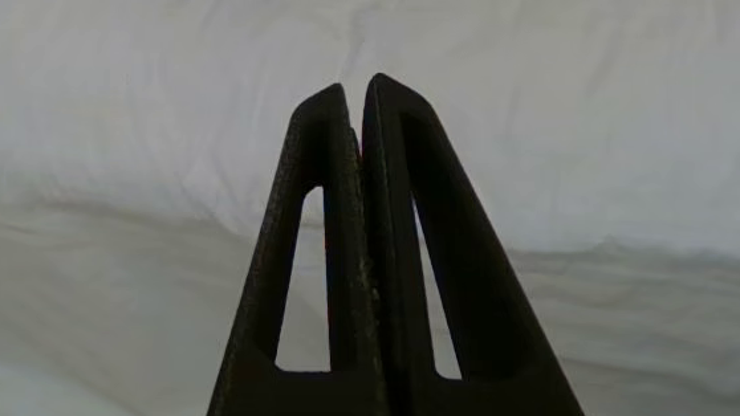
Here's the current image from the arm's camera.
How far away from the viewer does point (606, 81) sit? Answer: about 18.6 in
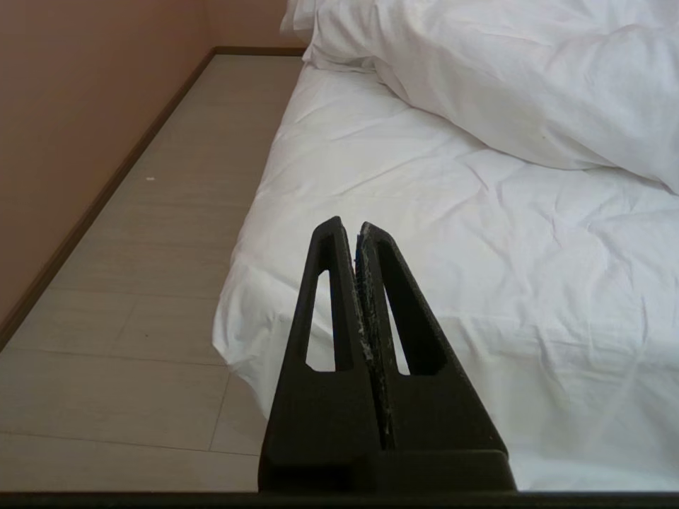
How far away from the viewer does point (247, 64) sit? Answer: about 87.7 in
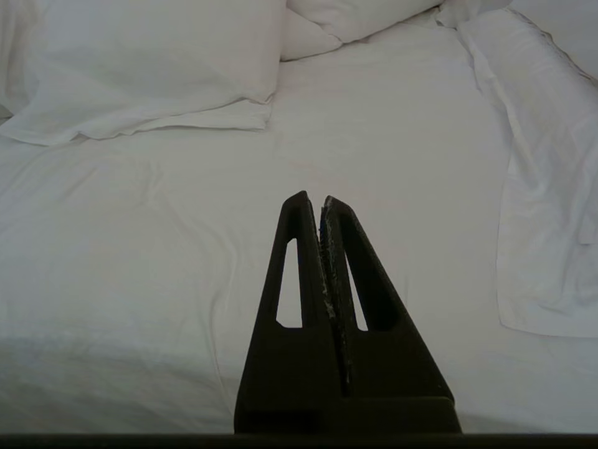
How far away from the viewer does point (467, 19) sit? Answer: about 36.1 in
